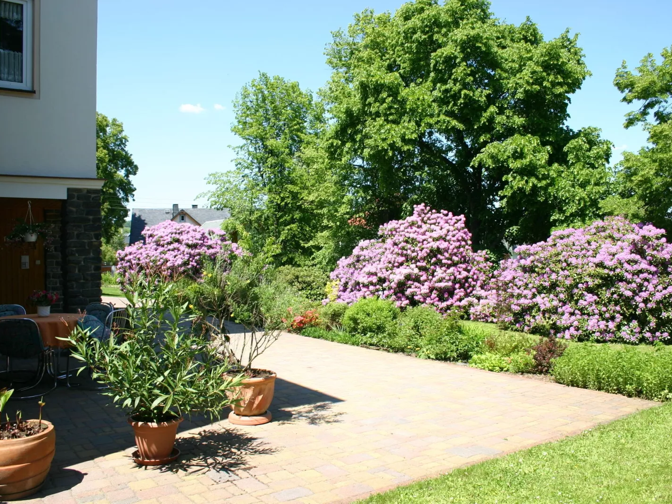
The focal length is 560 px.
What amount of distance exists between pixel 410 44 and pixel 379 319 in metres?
9.93

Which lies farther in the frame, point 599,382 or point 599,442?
point 599,382

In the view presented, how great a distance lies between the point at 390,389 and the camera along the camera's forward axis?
8.21m

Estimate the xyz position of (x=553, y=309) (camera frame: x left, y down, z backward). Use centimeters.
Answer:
(-466, 124, -1189)

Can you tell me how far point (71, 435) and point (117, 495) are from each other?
6.27ft

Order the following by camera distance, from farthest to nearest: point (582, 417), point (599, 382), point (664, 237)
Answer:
1. point (664, 237)
2. point (599, 382)
3. point (582, 417)

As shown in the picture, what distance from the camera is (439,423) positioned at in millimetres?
6433

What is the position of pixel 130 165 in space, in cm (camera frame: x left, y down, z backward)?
(1421, -601, -3915)

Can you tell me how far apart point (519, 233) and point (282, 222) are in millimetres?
12824

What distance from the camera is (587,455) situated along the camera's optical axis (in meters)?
5.09

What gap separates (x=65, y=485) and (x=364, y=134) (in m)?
14.7

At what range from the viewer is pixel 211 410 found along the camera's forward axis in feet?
16.6

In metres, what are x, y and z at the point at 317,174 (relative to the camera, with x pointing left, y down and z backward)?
(0.76, -3.14, -22.70)

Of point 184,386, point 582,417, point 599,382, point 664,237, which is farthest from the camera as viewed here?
point 664,237

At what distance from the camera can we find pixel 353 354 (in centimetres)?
1150

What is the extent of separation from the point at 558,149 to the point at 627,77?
3283 millimetres

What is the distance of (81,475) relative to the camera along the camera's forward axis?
4772 mm

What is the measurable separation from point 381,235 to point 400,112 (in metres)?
3.85

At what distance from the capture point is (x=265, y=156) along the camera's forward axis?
2755 cm

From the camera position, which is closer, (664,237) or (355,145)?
(664,237)

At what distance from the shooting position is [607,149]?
16.5 m

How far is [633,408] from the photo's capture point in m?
6.93
